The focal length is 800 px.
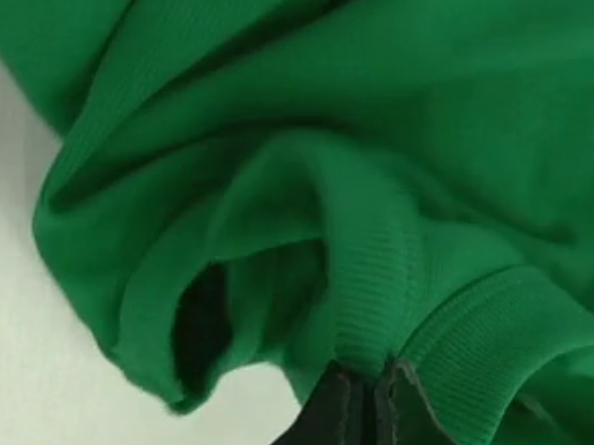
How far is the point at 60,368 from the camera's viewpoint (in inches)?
9.60

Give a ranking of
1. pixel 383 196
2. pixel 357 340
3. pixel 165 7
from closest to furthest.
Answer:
pixel 357 340 < pixel 383 196 < pixel 165 7

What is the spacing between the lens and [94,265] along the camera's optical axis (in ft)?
0.714

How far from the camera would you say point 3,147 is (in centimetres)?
22.0

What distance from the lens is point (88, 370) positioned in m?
0.248

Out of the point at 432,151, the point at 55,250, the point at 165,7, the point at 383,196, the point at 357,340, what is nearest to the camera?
the point at 357,340

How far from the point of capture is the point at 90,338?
0.245 metres

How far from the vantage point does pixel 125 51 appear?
7.63 inches

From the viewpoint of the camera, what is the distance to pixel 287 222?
206 mm

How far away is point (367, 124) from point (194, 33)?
57mm

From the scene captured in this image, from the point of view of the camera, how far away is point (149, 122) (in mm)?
204

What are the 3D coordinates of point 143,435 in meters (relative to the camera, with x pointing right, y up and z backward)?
(-0.050, -0.070, -0.262)

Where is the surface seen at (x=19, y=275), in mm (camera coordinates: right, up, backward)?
(-78, -15, -231)

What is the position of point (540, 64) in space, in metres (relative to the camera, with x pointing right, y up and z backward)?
(0.071, 0.046, -0.229)

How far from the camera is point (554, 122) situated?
260 mm

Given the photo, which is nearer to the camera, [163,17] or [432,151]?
[163,17]

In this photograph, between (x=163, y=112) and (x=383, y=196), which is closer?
(x=383, y=196)

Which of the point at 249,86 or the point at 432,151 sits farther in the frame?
the point at 432,151

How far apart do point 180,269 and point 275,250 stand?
2.6 cm

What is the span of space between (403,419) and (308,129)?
0.404 ft

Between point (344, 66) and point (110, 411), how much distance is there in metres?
0.132

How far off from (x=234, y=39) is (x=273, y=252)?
5.6cm
